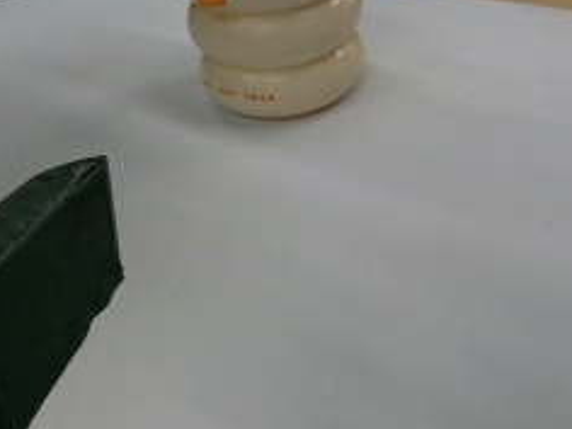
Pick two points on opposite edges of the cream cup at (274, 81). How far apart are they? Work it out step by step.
Real size: about 9.2 cm
Edges: (209, 91), (363, 69)
Size in the image = sqrt((363 - 209)^2 + (91 - 69)^2) = 156 px
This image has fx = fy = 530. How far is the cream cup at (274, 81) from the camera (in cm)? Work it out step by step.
Depth = focal length * real size / size in the image = 530 * 9.2 / 156 = 31.3 cm
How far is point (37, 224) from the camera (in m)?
0.070
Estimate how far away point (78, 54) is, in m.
0.420
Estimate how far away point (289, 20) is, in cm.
27.4
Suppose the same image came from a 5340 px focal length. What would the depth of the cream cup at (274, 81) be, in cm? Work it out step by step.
Depth = focal length * real size / size in the image = 5340 * 9.2 / 156 = 314.9 cm
